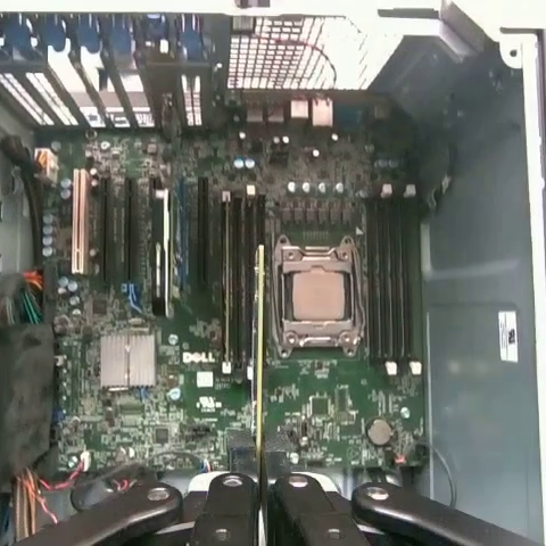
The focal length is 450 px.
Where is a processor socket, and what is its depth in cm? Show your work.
Location: (316, 279)
Edge pixels: (318, 247), (318, 346)
Size in pixels = 346 - 247 = 99 px
Physical size ≈ 8.3 cm
Distance = focal length · physical size / size in pixels = 450 · 8.3 / 99 = 37.7 cm
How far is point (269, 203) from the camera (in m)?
0.39
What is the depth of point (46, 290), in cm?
35.4
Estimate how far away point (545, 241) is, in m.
0.24
